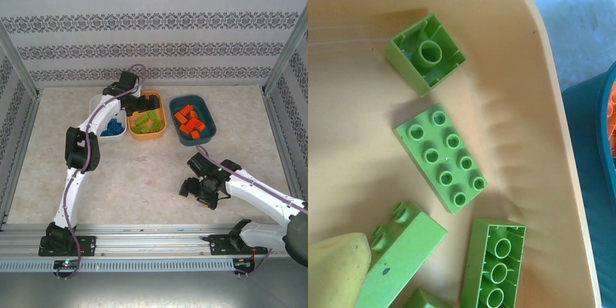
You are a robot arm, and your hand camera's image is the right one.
end effector to the orange tub at pixel (504,83) axial:
3.5 inches
shift to point the jaws at the orange tub at pixel (504,83):
right by 0.2 inches; up by 1.7 inches
